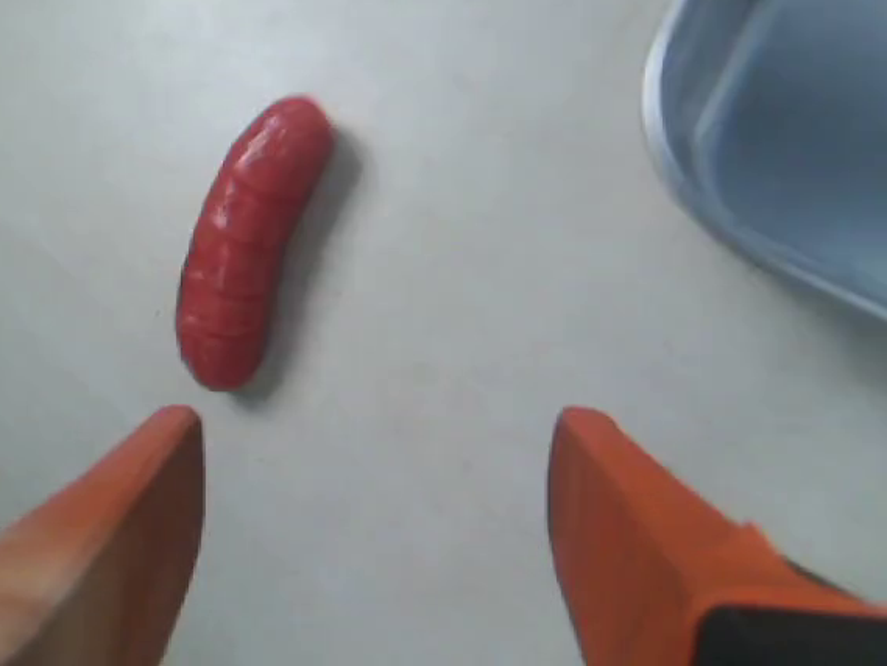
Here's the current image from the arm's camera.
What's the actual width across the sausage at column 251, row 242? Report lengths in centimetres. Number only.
2.8
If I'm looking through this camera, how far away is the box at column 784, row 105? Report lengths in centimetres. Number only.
21.2
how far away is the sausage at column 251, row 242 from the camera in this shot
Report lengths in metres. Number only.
0.229
